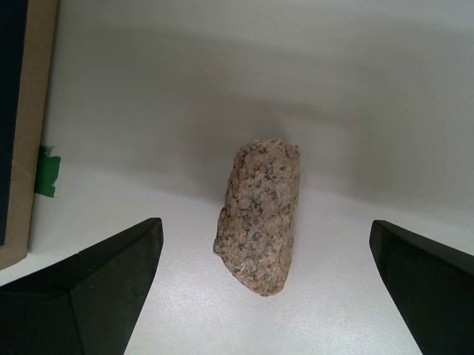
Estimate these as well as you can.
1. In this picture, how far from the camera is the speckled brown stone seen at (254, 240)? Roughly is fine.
approx. 110mm
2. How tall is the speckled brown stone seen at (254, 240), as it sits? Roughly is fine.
approx. 40mm
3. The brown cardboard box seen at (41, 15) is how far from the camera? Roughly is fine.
approx. 137mm
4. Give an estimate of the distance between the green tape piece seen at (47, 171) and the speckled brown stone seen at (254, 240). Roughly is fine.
approx. 120mm
